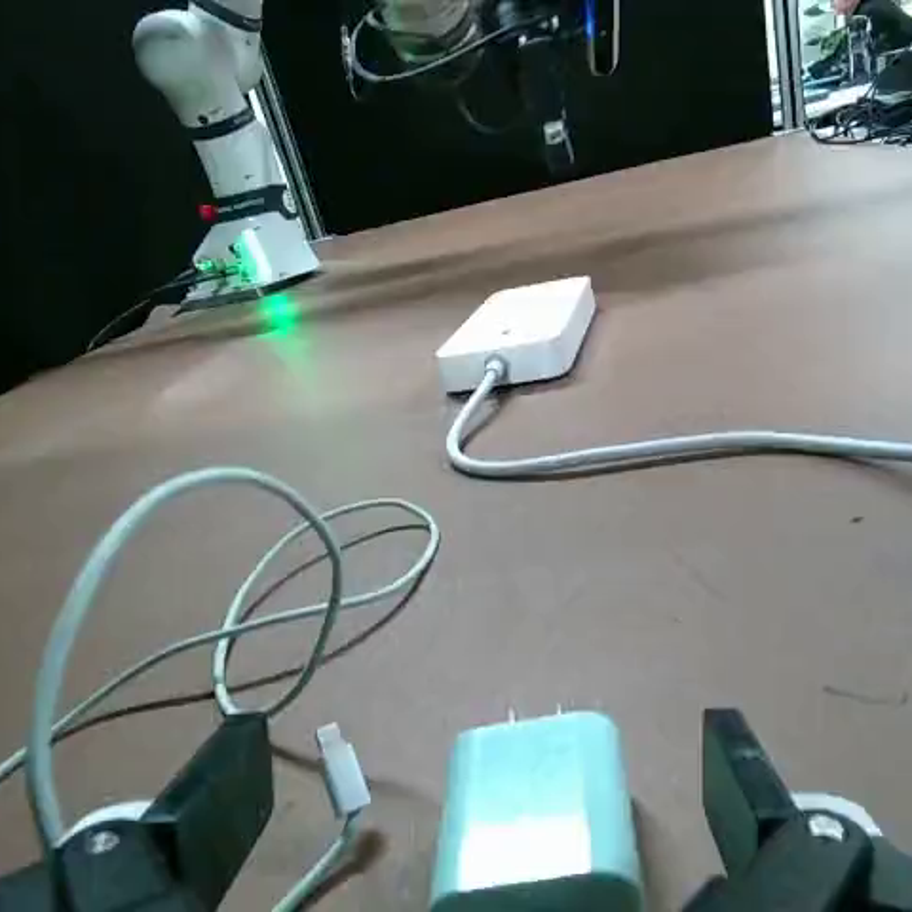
### Is the charger located at (536, 835) less than 60 mm away from the gripper tips or not?
Yes

### Am I, at my fingertips, closer than 150 mm to the white power strip located at (532, 327)?
No

